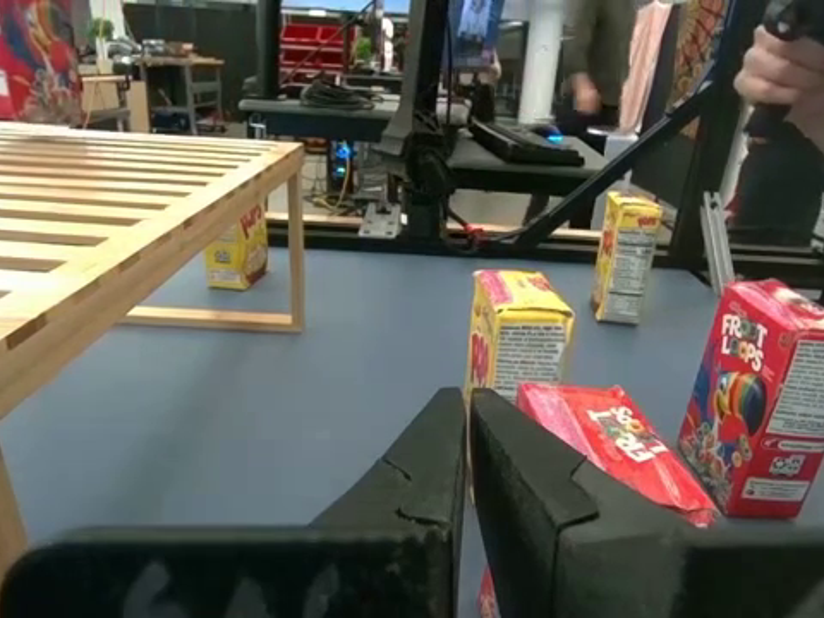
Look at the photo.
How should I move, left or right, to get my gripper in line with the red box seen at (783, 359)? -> Right
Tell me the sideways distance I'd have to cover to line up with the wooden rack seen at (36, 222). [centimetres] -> Left by 15.9 centimetres
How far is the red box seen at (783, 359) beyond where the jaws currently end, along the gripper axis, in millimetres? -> 166 millimetres
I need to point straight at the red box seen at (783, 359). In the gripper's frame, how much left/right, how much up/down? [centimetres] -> Right by 18.0 centimetres, then down by 6.5 centimetres
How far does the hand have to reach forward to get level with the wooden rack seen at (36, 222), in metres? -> 0.117 metres
